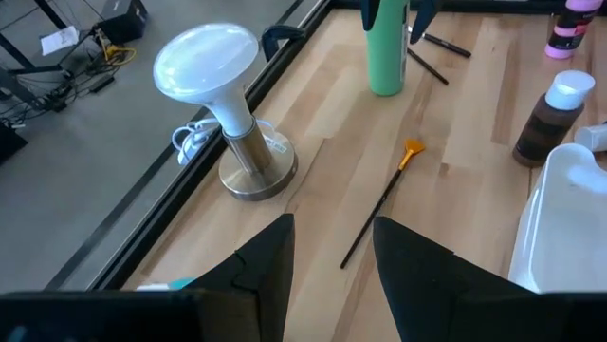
Q: A vertical line starts at the photo's centre and slides sideways. To cross the dark bottle near (560, 105) before reaching a side edge, which way should it slide, right or left?
A: Right.
Q: If the wrist turned the camera away from the dark bottle near (560, 105), would it be turning right or left?
A: Left.
Q: If the teal bottle near (380, 50) were moved to the opposite side of the gripper, would it then be to the left of the gripper from the camera's view?
A: Yes.
